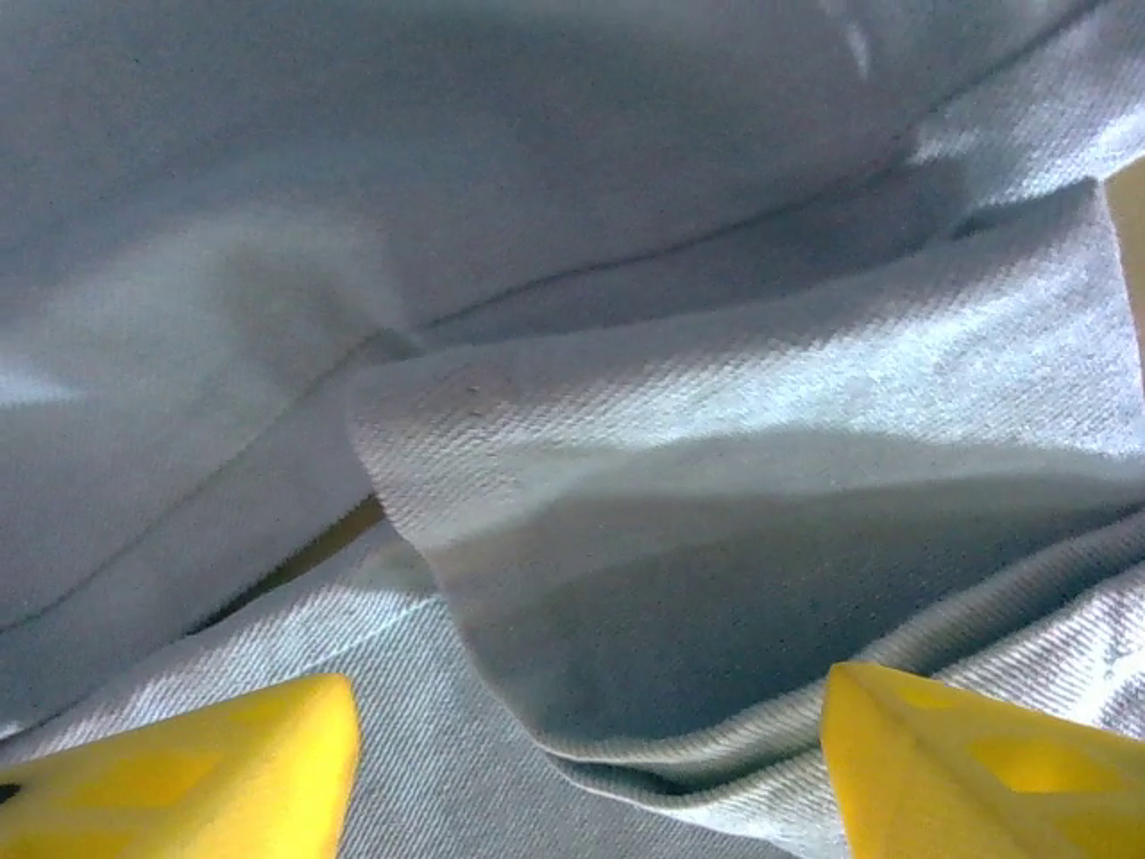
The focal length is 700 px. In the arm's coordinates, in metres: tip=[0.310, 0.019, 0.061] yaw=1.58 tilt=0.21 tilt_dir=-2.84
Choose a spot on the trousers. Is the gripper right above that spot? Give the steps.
Trousers: at (716, 537)
Going straight down, the gripper lands at: (601, 569)
Offset right in the image: about 0.022 m
Offset up in the image: about 0.006 m
Image right, in the arm's axes = (cos(yaw), sin(yaw)) = (cos(1.58), sin(1.58)) = (-0.009, 1.000)
Image up, in the arm's axes = (-sin(yaw), cos(yaw)) = (-1.000, -0.009)
Move = offset right * image right + offset up * image up = 0.022 * (-0.009, 1.000) + 0.006 * (-1.000, -0.009) = (-0.006, 0.022) m
New position = tip + move = (0.310, 0.019) + (-0.006, 0.022) = (0.304, 0.041) m
Length of the move = sqrt((-0.006)^2 + 0.022^2) = 0.023 m
Lined up (within 0.02 m)? 0.023 >= 0.02, so no
